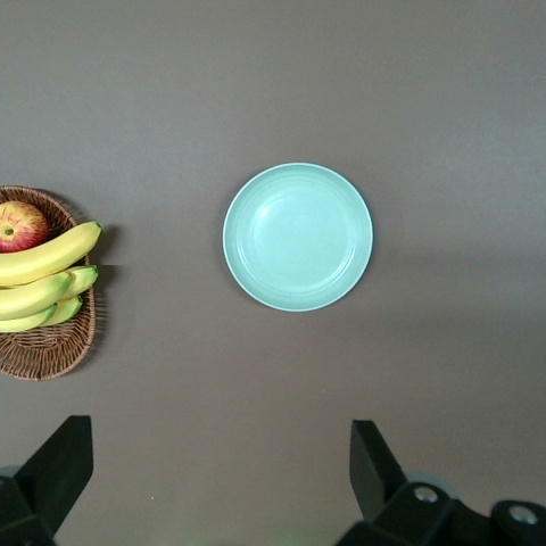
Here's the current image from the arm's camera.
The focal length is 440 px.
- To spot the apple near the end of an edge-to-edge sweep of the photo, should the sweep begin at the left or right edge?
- right
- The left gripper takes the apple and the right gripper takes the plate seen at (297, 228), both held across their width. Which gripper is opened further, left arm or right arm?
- right arm
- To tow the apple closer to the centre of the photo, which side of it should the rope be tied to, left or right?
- right
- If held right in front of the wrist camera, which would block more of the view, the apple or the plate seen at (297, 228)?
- the plate
